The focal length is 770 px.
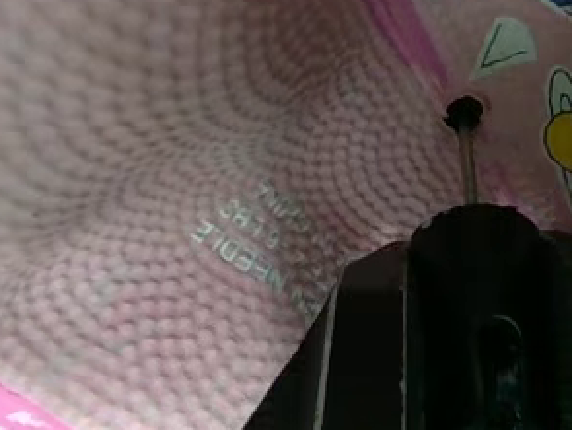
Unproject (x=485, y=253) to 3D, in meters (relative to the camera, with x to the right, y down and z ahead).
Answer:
(0.022, 0.004, 0.083)

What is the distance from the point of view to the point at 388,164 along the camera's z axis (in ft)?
0.340

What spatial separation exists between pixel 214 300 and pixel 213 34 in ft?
0.125

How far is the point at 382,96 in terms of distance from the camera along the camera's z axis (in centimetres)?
10.2

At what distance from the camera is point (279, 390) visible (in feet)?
0.222

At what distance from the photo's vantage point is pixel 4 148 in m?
0.073

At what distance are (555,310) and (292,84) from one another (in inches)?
1.59

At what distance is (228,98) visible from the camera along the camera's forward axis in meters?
0.083

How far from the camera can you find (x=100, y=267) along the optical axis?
0.092 meters

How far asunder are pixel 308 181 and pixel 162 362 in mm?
29

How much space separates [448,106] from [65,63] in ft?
0.175

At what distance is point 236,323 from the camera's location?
98mm

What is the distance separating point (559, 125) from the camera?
0.319 feet

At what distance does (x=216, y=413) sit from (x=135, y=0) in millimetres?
53

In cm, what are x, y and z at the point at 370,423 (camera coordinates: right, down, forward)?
(0.7, 1.7, 6.3)

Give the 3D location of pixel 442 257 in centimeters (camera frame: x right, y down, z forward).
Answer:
(1.8, 0.5, 8.5)

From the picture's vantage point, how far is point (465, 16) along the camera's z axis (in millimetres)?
95
